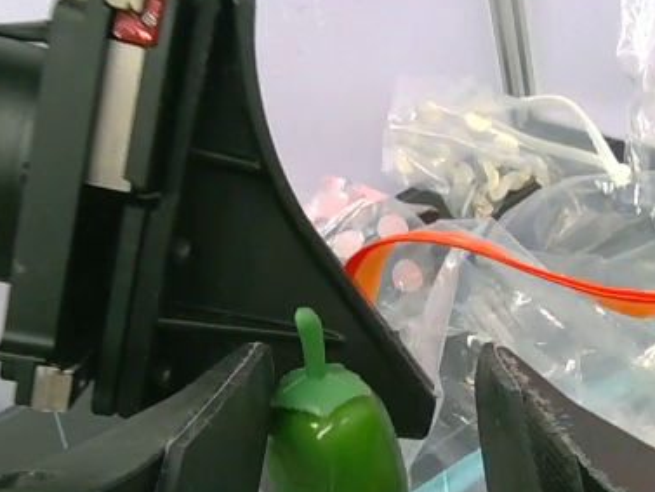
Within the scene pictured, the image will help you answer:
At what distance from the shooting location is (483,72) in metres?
0.840

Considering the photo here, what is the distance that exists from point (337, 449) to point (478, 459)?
1.008ft

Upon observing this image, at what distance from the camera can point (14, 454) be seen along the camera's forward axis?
576 mm

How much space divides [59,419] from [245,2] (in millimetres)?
538

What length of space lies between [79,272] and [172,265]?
22mm

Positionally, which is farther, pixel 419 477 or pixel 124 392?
pixel 419 477

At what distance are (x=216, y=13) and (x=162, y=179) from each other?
1.45 inches

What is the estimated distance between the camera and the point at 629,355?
16.02 inches

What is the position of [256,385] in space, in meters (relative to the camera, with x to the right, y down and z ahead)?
(-0.014, 0.028, 0.135)

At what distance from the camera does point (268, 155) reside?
15.8 cm

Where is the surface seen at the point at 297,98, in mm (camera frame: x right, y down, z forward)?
(-30, -157, 744)

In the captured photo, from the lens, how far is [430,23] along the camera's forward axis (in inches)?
30.93

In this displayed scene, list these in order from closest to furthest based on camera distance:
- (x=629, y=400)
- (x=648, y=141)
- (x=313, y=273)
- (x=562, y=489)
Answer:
(x=562, y=489), (x=313, y=273), (x=629, y=400), (x=648, y=141)

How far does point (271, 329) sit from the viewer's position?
6.55 inches

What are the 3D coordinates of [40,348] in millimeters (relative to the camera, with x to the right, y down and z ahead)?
(-56, 20, 137)

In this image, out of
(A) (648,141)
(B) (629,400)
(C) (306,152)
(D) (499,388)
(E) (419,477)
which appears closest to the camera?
(D) (499,388)

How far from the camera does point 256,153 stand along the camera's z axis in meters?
0.159

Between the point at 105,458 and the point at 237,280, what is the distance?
83 mm

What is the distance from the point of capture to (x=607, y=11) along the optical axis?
704 mm

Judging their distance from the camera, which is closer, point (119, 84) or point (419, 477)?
point (119, 84)

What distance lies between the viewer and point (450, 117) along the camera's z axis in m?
0.718

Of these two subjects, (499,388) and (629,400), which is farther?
(629,400)

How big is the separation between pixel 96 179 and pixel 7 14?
552 millimetres
